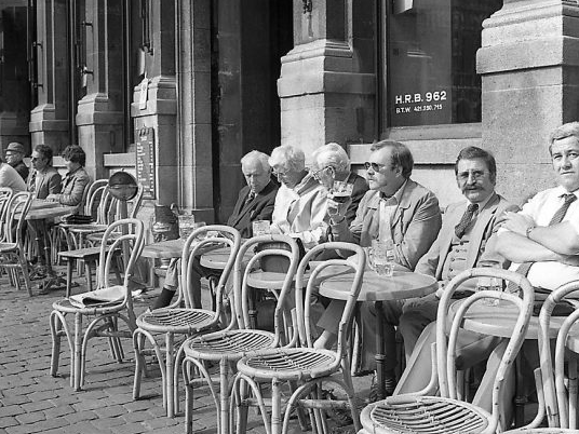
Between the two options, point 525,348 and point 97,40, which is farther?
point 97,40

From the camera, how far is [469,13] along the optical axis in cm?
702

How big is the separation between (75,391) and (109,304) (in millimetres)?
592

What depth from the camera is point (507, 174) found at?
5.61 m

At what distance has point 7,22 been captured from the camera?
16273mm

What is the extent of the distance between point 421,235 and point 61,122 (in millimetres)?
10314

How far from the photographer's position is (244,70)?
9982mm

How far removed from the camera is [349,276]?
4501mm

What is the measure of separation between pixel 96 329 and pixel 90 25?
7.66 m

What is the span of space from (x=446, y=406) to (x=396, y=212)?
2.18 meters

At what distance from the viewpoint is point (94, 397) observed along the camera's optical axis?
5.14m

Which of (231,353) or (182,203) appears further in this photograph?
(182,203)

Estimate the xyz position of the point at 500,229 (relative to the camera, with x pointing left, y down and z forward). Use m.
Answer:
(-1.03, 0.06, 4.25)

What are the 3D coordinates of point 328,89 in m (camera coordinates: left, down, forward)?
(-0.34, -1.09, 7.42)

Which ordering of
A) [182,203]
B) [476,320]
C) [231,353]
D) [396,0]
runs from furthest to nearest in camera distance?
[182,203] > [396,0] > [231,353] > [476,320]

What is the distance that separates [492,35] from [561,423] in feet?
11.2

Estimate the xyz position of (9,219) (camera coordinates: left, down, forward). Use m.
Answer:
(2.84, 0.03, 8.82)

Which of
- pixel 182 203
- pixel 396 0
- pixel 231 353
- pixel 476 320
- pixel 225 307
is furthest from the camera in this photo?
pixel 182 203

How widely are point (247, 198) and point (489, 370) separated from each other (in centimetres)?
356

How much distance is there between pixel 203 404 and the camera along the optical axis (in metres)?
4.96

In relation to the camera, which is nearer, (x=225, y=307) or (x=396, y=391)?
(x=396, y=391)

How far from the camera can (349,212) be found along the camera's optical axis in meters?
6.25

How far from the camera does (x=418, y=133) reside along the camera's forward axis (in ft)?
24.0
